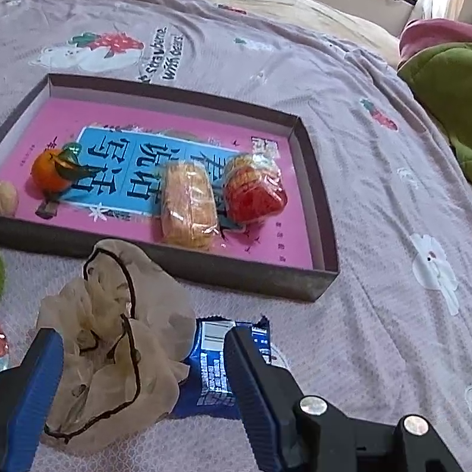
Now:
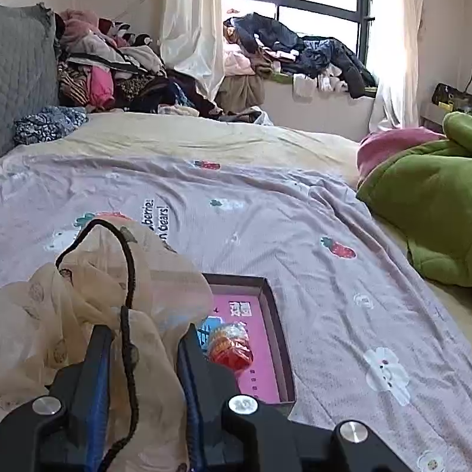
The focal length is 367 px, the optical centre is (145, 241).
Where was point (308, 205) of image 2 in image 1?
[344, 67]
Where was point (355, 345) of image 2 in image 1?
[400, 223]
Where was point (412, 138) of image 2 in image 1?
[466, 33]
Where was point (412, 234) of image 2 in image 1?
[454, 130]
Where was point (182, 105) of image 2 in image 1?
out of view
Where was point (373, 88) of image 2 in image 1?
out of view
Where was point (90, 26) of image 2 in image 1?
out of view
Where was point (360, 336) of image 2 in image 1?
[406, 215]
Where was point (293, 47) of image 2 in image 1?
out of view
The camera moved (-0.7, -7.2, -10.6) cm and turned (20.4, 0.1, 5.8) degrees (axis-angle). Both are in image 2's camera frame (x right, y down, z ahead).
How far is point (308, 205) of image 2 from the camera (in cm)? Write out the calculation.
In image 1: (344, 67)
Lens distortion: too large to triangulate
Depth ~ 76.9 cm
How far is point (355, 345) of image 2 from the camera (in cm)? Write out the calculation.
In image 1: (400, 223)
Lens distortion: too large to triangulate
Depth ~ 42.2 cm
